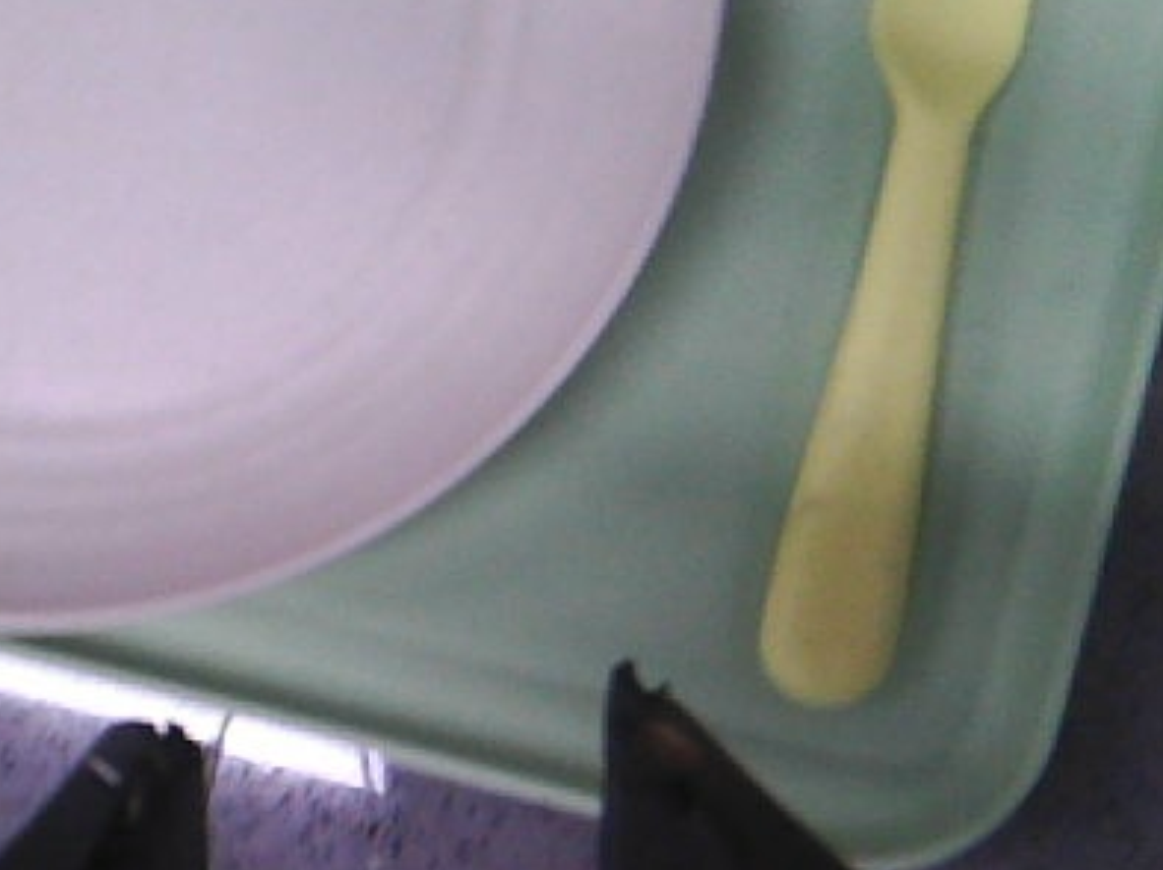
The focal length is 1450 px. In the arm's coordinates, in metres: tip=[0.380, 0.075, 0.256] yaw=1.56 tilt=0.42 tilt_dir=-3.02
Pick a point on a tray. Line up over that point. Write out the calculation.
Tray: at (459, 641)
Going straight down, the gripper lands at: (450, 649)
Error right in the picture ≈ 0.002 m
Error up in the picture ≈ 0.002 m
Picture right, in the arm's axes = (cos(yaw), sin(yaw)) = (cos(1.56), sin(1.56)) = (0.011, 1.000)
Picture up, in the arm's axes = (-sin(yaw), cos(yaw)) = (-1.000, 0.011)
Move = error right · picture right + error up · picture up = 0.002 · (0.011, 1.000) + 0.002 · (-1.000, 0.011) = (-0.002, 0.002) m
New position = tip + move = (0.380, 0.075) + (-0.002, 0.002) = (0.378, 0.077) m
Distance to move = √((-0.002)² + 0.002²) = 0.003 m
Already lined up (within 0.02 m)? 0.003 < 0.02, so yes
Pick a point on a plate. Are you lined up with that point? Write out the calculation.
Plate: at (196, 140)
Going straight down, the gripper lands at: (450, 649)
Error right in the picture ≈ -0.042 m
Error up in the picture ≈ 0.092 m
Picture right, in the arm's axes = (cos(yaw), sin(yaw)) = (cos(1.56), sin(1.56)) = (0.011, 1.000)
Picture up, in the arm's axes = (-sin(yaw), cos(yaw)) = (-1.000, 0.011)
Move = error right · picture right + error up · picture up = -0.042 · (0.011, 1.000) + 0.092 · (-1.000, 0.011) = (-0.092, -0.041) m
New position = tip + move = (0.380, 0.075) + (-0.092, -0.041) = (0.288, 0.034) m
Distance to move = √((-0.092)² + (-0.041)²) = 0.101 m
Lined up (within 0.02 m)? 0.101 ≥ 0.02, so no
